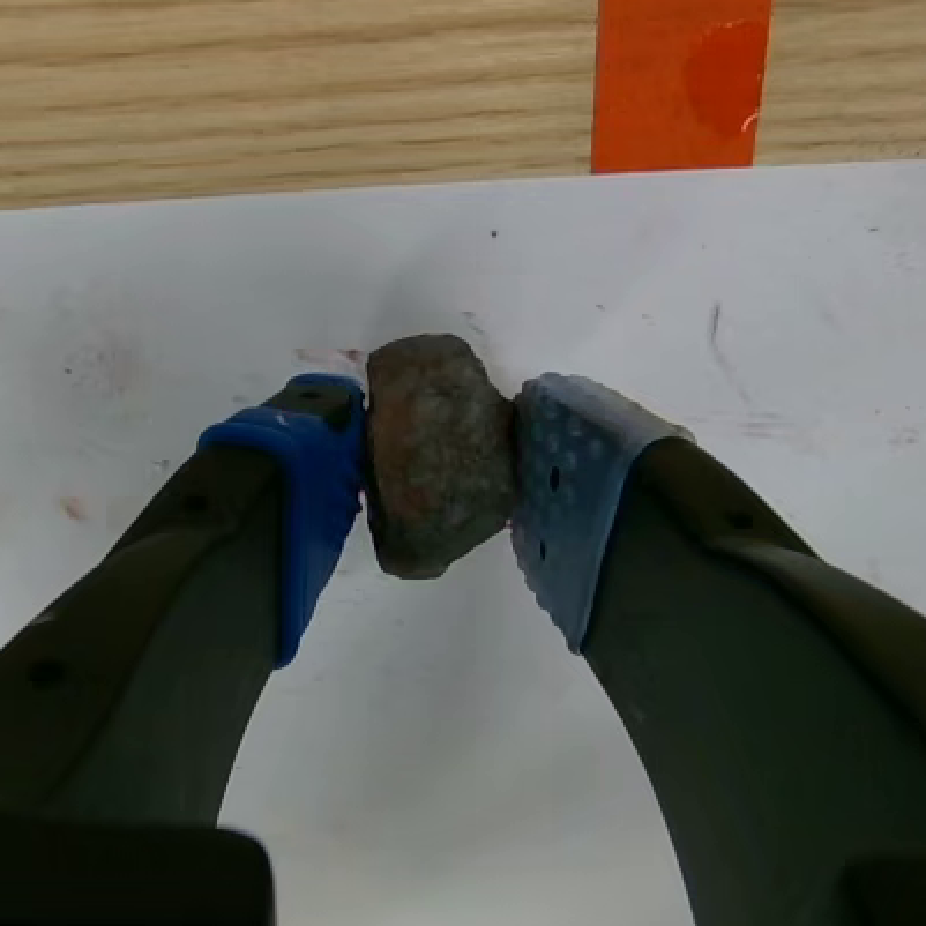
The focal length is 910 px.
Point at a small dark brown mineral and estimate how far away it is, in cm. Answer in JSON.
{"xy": [444, 495], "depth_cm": 13.2}
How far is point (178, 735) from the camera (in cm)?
9.1
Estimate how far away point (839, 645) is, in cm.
7.9
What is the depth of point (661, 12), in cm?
11.1
